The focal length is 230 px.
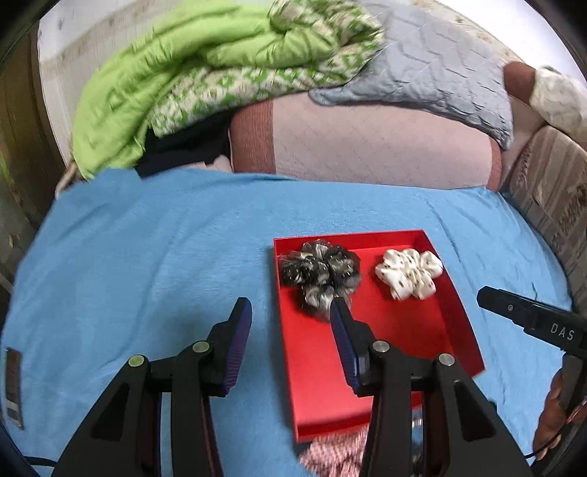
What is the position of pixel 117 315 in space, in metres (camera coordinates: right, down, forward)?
(-0.238, 0.095, 0.229)

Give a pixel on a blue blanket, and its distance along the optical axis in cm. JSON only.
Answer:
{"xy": [147, 264], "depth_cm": 28.9}

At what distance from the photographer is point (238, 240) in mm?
335

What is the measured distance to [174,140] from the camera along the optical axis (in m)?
0.435

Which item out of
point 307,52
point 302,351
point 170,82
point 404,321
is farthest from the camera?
point 170,82

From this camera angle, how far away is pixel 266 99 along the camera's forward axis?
39.8 cm

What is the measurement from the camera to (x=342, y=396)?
7.69 inches

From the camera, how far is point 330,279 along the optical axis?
254 millimetres

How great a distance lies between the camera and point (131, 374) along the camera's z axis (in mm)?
54

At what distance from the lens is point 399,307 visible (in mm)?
266

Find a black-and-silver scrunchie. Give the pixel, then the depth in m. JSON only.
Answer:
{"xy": [319, 275], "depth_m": 0.250}

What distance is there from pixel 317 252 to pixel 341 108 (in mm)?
328

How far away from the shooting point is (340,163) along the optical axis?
1.509 ft

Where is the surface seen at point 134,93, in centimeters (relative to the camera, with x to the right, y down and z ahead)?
(-35.3, -34.1, 32.7)

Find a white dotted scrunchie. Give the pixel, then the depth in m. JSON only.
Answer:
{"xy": [409, 273], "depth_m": 0.270}

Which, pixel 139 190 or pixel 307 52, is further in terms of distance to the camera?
pixel 139 190

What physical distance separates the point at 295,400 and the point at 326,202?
0.333 m

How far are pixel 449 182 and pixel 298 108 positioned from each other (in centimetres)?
43.2

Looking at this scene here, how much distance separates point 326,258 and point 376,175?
0.316 m

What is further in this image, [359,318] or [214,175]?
[214,175]
